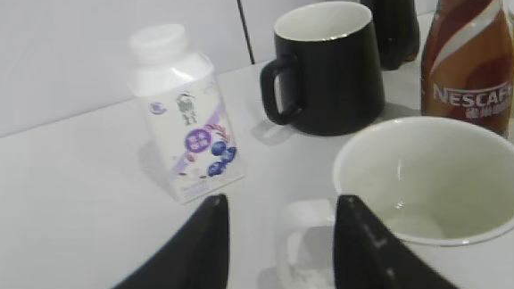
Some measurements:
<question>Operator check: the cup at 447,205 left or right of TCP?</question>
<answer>Right, that's it.</answer>
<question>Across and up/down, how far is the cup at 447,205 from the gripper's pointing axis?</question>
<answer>It's 4 inches right and 2 inches down in the gripper's frame.</answer>
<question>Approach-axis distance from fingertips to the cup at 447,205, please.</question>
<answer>4 inches.</answer>
